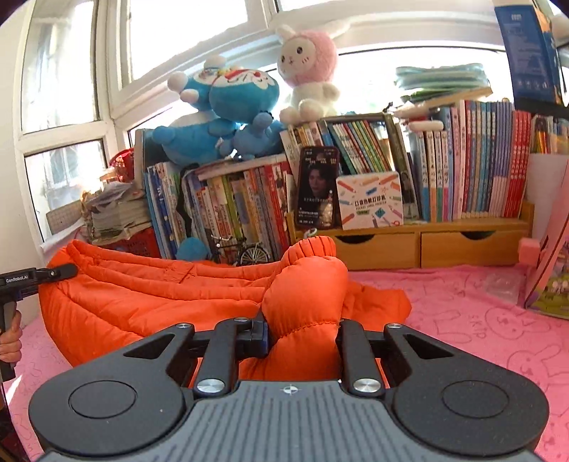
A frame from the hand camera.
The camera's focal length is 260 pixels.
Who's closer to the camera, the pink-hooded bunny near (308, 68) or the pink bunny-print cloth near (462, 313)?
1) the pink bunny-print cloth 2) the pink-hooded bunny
1
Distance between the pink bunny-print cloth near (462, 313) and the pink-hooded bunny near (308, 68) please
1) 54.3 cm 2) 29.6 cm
1
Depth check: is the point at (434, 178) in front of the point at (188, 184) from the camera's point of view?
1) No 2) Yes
2
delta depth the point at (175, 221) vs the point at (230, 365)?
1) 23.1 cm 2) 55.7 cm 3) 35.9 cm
2
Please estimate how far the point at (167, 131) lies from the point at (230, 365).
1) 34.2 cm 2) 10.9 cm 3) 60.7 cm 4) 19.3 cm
3
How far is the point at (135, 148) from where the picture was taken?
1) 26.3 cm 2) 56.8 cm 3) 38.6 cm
2
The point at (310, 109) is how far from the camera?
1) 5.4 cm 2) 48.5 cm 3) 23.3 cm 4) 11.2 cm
2
